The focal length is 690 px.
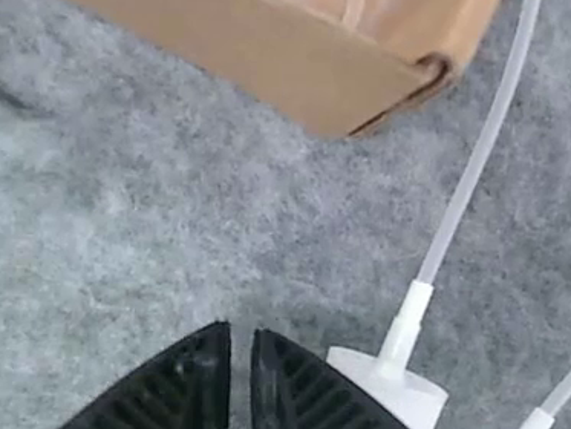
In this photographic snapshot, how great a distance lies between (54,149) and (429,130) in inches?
2.98

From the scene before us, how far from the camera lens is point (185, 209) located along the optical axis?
0.135 m

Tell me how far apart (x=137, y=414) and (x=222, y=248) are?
0.041m

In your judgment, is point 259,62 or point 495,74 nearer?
point 259,62

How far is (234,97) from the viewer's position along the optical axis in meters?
0.139

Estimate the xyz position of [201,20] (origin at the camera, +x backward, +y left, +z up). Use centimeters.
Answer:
(-11.4, 1.4, 3.1)

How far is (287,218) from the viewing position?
0.139 metres

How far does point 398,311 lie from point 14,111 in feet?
0.277

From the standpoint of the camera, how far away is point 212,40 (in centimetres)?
12.0

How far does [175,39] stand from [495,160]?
0.071 meters

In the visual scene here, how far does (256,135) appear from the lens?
13.9cm

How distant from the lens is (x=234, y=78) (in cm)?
13.5

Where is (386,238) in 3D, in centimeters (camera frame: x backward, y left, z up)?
(-14.2, -2.1, -0.5)

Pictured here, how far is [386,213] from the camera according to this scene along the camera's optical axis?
0.142 meters

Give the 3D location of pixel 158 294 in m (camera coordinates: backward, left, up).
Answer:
(-0.133, 0.025, -0.016)

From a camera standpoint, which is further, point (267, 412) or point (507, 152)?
point (507, 152)

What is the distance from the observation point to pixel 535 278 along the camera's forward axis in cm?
14.7

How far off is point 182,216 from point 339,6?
0.054 m

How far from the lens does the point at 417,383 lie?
0.431 ft
